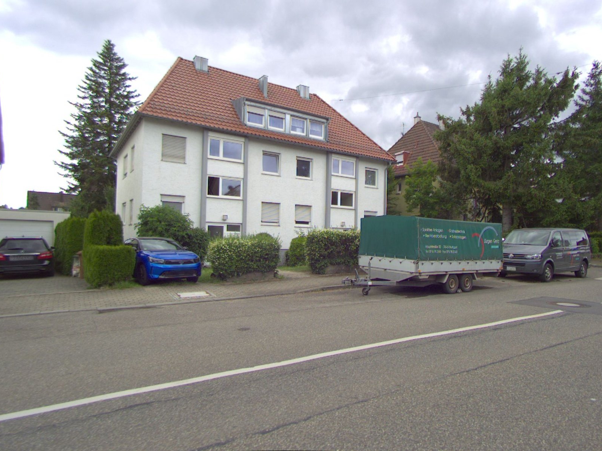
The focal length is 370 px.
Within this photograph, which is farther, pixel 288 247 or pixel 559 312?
pixel 288 247

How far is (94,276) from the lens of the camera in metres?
9.56

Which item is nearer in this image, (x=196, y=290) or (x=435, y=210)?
(x=196, y=290)

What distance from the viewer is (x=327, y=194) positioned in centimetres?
2277

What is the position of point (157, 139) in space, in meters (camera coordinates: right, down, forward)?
(-6.87, -3.92, 17.46)

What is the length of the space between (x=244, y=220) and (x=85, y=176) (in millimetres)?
26196

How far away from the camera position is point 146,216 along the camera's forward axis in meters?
16.2

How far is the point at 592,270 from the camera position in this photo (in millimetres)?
17411

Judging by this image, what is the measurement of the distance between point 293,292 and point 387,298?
251cm

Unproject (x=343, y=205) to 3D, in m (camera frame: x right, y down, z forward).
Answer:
(2.64, -1.25, 23.50)

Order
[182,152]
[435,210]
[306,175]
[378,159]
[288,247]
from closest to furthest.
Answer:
1. [182,152]
2. [288,247]
3. [306,175]
4. [378,159]
5. [435,210]

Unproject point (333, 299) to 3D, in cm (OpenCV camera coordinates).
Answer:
(82, 180, 940)

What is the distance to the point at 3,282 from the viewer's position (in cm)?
1124

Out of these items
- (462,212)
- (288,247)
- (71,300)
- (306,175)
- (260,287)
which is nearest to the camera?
(71,300)

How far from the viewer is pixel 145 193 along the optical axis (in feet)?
56.2

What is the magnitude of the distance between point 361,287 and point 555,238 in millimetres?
8758

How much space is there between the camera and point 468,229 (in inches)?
436

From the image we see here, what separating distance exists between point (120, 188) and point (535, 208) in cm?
2628

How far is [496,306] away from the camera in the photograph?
27.1 ft

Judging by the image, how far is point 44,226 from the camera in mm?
17052

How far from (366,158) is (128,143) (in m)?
14.6

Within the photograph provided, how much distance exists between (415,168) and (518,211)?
25.4 feet

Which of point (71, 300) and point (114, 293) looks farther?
point (114, 293)
